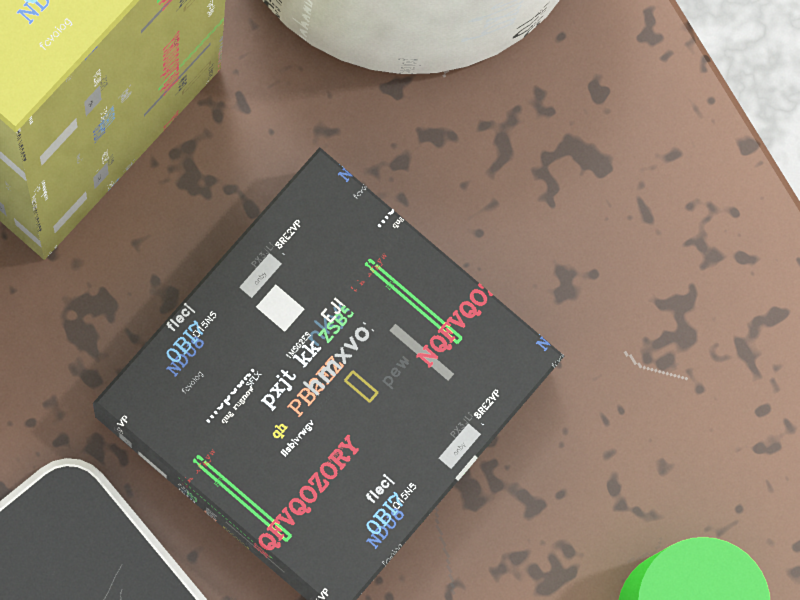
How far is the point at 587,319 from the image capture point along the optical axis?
0.756 metres

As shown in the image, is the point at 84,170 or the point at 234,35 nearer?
the point at 84,170

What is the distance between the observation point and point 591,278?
2.487 feet

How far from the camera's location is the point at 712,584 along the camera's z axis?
71.3cm

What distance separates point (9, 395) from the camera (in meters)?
0.743

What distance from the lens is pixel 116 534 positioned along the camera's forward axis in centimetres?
73.2

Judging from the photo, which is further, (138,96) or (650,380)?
(650,380)

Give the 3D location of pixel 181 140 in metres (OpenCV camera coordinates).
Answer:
(-0.053, -0.038, 0.756)

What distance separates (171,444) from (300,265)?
0.051 meters

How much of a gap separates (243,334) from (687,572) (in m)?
0.115

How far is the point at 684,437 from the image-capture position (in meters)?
0.753

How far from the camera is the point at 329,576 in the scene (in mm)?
714

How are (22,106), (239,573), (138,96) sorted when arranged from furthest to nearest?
(239,573) > (138,96) > (22,106)

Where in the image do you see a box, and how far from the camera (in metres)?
(326, 383), 0.721 metres

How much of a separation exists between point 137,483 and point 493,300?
9.5 centimetres

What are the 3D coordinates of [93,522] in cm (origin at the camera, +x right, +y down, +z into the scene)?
(-7.1, 5.2, 73.2)

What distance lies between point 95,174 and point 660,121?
0.465 ft

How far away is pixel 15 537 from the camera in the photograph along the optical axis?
730 mm
